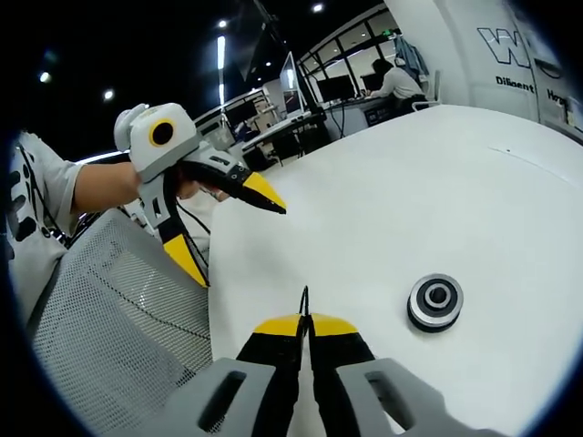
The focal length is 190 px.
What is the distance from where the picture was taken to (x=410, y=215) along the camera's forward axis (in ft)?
0.645

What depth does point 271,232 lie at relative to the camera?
28.3 centimetres

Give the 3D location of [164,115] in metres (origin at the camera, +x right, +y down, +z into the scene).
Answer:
(-0.123, -0.100, 0.123)

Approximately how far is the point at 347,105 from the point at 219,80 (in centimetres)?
309.8

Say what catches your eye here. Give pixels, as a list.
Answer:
- ring (305, 299)

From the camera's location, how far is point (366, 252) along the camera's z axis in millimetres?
182

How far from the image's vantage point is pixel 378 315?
0.414ft

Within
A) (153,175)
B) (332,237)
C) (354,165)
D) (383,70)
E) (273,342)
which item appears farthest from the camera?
(383,70)

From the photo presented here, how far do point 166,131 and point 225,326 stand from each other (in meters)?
0.203

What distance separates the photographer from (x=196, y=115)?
3904mm

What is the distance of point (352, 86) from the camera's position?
6.738ft

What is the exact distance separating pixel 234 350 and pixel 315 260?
124mm

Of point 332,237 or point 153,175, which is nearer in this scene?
point 153,175

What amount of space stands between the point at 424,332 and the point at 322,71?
492.7 cm

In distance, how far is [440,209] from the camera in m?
0.180

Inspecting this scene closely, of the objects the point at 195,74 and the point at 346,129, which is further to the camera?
the point at 195,74

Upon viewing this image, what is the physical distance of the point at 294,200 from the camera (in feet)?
1.108

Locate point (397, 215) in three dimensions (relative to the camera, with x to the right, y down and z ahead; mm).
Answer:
(115, -10, 205)
